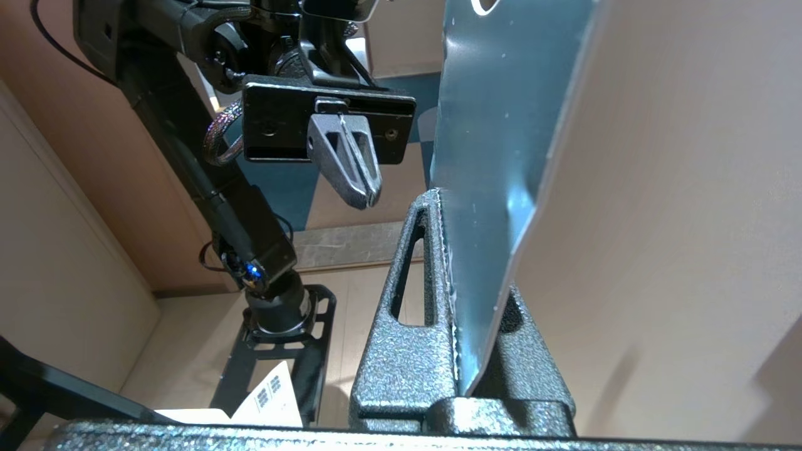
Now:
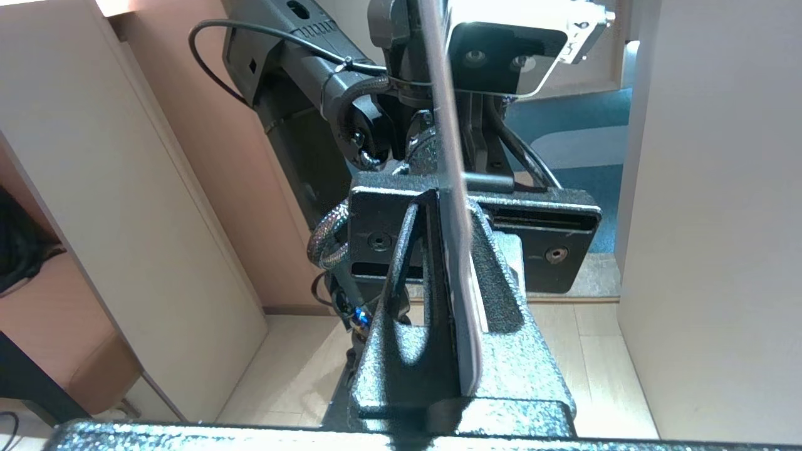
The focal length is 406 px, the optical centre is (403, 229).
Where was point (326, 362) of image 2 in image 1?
[225, 339]
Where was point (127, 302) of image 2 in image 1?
out of view
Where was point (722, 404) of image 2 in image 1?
[557, 321]
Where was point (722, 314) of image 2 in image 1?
[554, 250]
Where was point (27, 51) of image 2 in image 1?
out of view
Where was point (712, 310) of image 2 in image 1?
[548, 249]
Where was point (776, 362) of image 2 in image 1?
[583, 279]
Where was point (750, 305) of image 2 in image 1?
[568, 240]
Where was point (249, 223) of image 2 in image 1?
[129, 204]
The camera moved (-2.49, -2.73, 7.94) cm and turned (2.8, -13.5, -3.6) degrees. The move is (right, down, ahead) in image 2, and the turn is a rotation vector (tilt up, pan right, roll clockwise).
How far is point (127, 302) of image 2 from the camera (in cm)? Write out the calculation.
Same point in image 1: out of view, so can't triangulate
Depth by eye ≈ 80.9 cm
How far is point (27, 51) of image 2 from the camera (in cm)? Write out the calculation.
Same point in image 1: out of view, so can't triangulate
Depth by eye ≈ 67.4 cm
